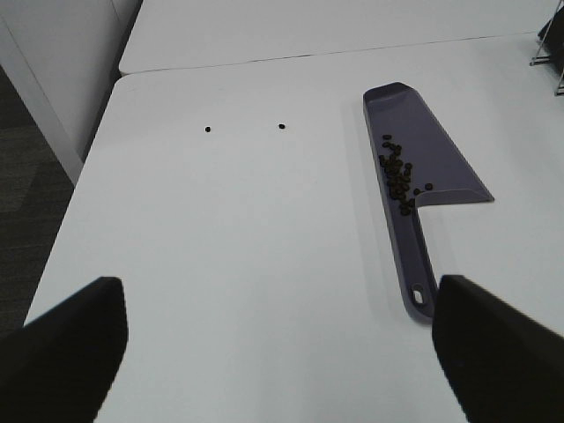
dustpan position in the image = <414, 159>
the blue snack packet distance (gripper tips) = Not in view.
